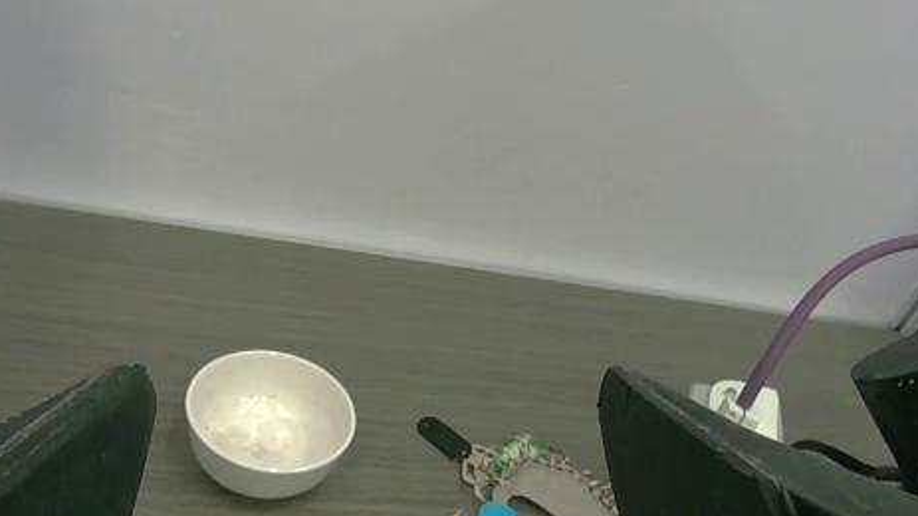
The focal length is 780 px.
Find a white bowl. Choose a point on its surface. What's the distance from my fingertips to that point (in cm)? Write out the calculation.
Where the fingertips would meet: at (374, 381), depth: about 14.9 cm
White bowl: at (268, 415), depth: about 54.0 cm
Forward = object depth - fingertip depth = 54.0 - 14.9 = 39.1 cm
Right of the fingertips: about -8.2 cm
Down from the fingertips: about 7.2 cm
Distance = sqrt(forward^2 + right^2 + down^2) = sqrt(39.1^2 + (-8.2)^2 + 7.2^2) = 40.6 cm
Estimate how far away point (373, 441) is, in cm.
57.2
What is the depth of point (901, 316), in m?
0.999
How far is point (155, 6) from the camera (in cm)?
65.7
